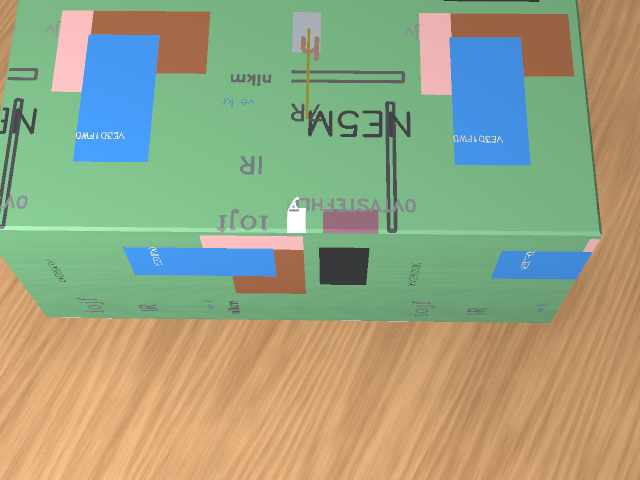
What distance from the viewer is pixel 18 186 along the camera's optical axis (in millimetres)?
268

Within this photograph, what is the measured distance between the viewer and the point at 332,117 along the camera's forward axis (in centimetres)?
27.6

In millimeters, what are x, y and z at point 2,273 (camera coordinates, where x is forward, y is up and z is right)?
(333, -11, -102)

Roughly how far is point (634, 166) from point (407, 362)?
0.10 meters

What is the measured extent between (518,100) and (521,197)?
0.095 ft

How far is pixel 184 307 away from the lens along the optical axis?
315mm

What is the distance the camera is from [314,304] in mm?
311

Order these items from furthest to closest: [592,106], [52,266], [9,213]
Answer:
[592,106], [52,266], [9,213]

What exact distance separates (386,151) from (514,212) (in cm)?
3.7

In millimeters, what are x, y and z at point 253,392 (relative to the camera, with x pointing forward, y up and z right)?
(316, -47, -20)

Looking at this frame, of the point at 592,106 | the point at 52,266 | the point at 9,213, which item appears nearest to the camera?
the point at 9,213

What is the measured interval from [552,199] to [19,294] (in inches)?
6.71

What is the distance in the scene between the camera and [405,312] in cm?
31.7

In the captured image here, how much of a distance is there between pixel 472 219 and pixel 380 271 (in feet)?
0.11

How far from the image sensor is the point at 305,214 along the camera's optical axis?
10.41 inches

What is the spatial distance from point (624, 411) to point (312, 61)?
14.1 centimetres

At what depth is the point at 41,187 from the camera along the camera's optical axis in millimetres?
268

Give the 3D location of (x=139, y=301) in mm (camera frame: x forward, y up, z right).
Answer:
(311, -18, -54)

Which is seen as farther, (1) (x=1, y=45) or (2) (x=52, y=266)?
(1) (x=1, y=45)

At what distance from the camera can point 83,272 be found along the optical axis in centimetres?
29.0

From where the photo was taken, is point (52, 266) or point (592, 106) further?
point (592, 106)

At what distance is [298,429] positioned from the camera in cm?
31.2
